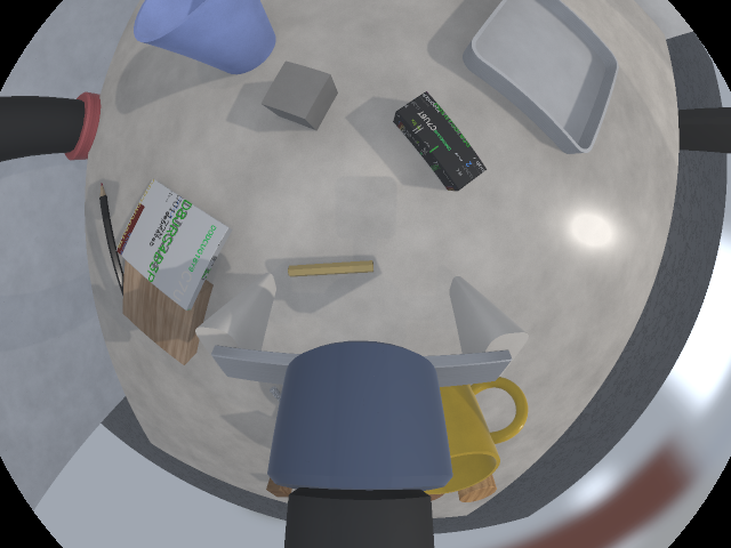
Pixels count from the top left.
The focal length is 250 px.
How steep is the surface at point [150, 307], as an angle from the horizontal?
~0°.

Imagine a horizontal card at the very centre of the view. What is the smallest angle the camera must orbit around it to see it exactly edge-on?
~71°.

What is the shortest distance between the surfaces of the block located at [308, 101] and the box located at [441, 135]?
~44 mm.

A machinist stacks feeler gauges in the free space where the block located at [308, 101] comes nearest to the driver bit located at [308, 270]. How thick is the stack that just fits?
~95 mm.

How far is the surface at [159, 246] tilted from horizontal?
~24°.

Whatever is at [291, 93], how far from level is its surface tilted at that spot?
~0°.

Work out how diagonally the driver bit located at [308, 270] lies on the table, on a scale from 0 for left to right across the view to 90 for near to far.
~4°.

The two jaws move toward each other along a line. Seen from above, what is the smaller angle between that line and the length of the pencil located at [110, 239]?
~81°.

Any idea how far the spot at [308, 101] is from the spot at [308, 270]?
~114 mm.

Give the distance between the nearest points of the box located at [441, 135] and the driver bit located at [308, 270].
~73 mm.

